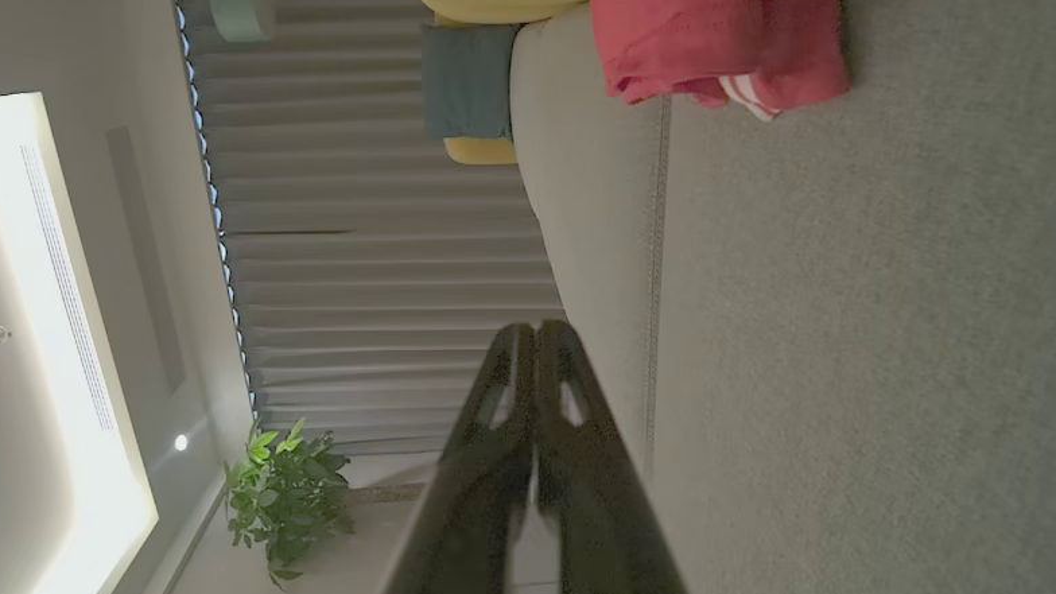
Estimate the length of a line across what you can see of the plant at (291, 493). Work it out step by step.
Actual size ≈ 76.6 cm
Edges: (233, 542), (339, 454)
Apparent size = √((339 − 233)² + (542 − 454)²) = 138 px
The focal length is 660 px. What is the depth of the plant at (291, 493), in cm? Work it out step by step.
Depth = focal length × actual size / apparent size = 660 × 76.6 / 138 = 366.3 cm
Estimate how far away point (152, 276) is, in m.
3.800
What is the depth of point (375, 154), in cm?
380.7
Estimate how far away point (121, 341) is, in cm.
347.9
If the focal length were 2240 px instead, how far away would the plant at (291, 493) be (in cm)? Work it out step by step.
Depth = focal length × actual size / apparent size = 2240 × 76.6 / 138 = 1243.4 cm
